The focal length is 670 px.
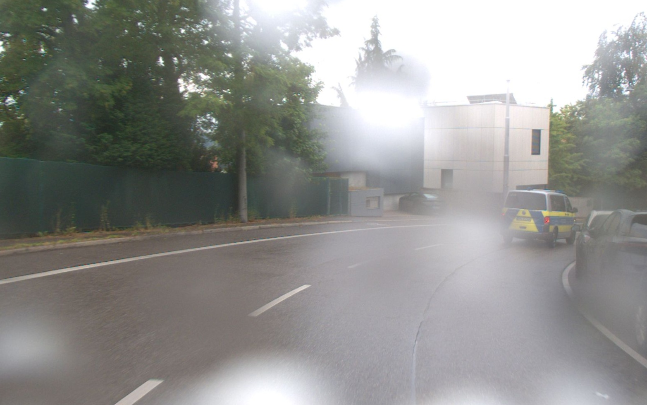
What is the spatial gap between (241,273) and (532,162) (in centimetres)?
4120

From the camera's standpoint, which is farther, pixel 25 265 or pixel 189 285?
pixel 25 265

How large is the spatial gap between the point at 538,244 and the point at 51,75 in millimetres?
16774

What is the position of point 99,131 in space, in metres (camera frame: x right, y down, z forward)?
(-6.43, -1.94, 19.22)

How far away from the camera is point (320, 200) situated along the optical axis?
30.8 meters

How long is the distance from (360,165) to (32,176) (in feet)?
83.2

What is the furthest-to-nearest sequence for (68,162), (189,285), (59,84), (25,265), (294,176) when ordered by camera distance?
1. (294,176)
2. (68,162)
3. (59,84)
4. (25,265)
5. (189,285)

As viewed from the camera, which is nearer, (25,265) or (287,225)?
(25,265)

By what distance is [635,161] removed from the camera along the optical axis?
54.3 m

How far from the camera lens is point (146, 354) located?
20.4 feet

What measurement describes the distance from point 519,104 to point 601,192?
11.6m

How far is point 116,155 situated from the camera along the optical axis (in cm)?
1881

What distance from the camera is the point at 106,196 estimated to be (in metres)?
18.8

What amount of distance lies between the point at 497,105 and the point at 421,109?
6681 millimetres

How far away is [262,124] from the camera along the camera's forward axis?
23272mm

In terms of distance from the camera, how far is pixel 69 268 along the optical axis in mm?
11736

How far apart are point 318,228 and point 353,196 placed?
27.7ft

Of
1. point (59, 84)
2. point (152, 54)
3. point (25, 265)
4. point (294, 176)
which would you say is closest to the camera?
point (25, 265)

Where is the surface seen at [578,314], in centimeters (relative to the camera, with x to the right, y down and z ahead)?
(362, 151, 948)

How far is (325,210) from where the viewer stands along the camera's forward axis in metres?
31.1

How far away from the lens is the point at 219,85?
2030cm

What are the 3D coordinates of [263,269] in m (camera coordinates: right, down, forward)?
(-1.16, 1.23, 12.96)

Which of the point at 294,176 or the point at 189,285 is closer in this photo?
the point at 189,285
